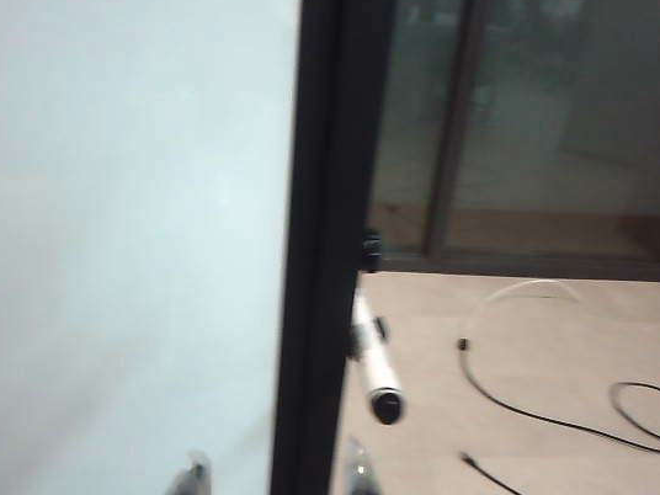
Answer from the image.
(1) Distance from camera: which is greater, pixel (168, 222) or pixel (589, 173)?
Solution: pixel (589, 173)
(2) Distance from camera: which is greater, pixel (553, 480) or the pen at pixel (374, 362)?
Solution: pixel (553, 480)
(3) Distance from camera: which is greater, pixel (511, 394) or pixel (419, 221)?
Solution: pixel (419, 221)
(4) Distance from camera: which is greater, pixel (144, 229) or pixel (384, 486)?
Solution: pixel (384, 486)
(5) Calculate the distance from pixel (589, 173) to the pen at pixel (374, 362). Use m.
Solution: roughly 1.99 metres
(6) How much is the distance from pixel (419, 221) to pixel (168, 222)? Use m.
Solution: roughly 1.86 metres
(7) Pixel (553, 480) from pixel (511, 394), distance? Use m.
Solution: roughly 0.29 metres
